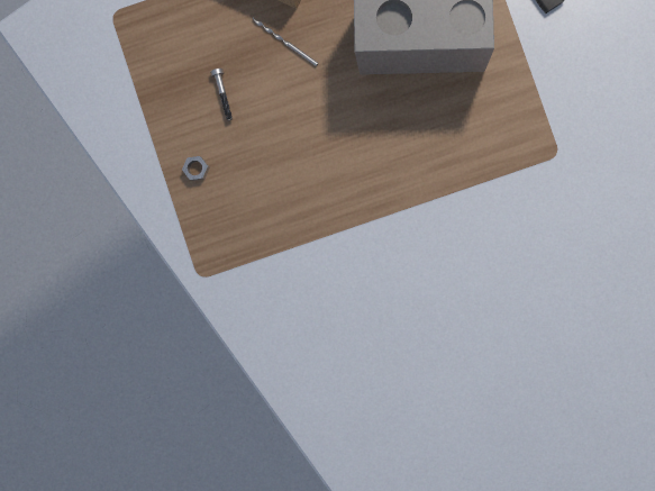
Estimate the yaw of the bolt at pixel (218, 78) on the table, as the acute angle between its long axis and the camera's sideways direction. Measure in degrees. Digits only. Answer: 75
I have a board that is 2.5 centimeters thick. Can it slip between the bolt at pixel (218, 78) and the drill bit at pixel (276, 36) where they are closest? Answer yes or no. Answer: Yes
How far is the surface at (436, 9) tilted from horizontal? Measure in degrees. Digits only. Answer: 0
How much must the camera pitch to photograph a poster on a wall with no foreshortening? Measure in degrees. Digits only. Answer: 85
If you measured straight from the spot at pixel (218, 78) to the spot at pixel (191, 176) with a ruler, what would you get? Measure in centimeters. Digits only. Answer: 7.4
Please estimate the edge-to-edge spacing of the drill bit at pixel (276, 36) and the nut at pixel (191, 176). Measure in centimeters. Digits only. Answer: 10.1
